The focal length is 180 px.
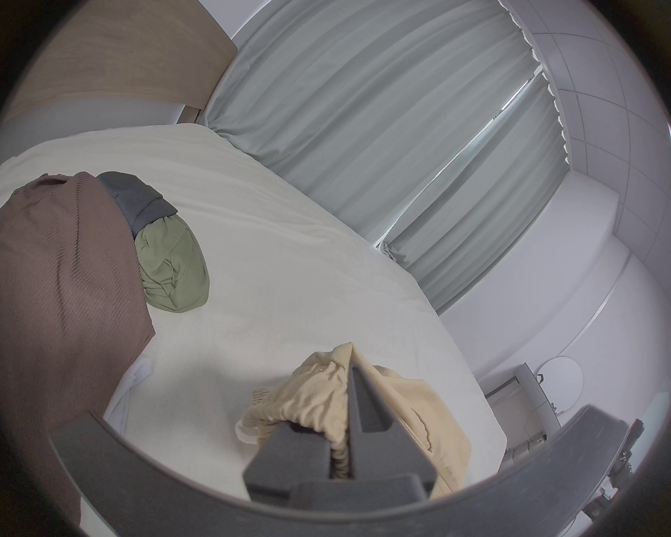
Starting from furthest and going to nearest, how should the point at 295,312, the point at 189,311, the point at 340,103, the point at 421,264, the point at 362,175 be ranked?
the point at 421,264 > the point at 362,175 > the point at 340,103 > the point at 295,312 > the point at 189,311

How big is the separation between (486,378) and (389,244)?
2027mm

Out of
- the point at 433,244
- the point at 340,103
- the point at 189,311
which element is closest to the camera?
the point at 189,311

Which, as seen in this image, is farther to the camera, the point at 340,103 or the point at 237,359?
the point at 340,103

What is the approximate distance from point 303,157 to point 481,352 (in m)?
2.368

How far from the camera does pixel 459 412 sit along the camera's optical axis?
1.353ft

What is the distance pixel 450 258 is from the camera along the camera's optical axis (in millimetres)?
1565

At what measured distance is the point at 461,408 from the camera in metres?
0.438

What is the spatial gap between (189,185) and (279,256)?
28.2 cm

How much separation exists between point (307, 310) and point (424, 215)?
50.65 inches

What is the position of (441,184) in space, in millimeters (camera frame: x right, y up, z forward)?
(764, 609, 1114)

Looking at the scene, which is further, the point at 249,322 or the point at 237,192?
the point at 237,192

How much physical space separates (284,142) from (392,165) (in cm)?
66.8

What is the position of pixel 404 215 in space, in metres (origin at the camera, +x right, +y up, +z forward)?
(0.509, 0.397, 1.260)

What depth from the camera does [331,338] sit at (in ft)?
1.070

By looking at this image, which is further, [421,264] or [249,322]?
[421,264]

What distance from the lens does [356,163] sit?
100.8 centimetres

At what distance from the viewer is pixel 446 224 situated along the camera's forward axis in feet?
4.281

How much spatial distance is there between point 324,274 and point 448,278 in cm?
168.2

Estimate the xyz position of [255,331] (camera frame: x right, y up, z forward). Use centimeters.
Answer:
(-11.2, -8.8, 23.4)

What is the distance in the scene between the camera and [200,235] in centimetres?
27.3

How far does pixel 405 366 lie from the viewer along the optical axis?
1.386 feet

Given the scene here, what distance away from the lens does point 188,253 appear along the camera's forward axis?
197 mm
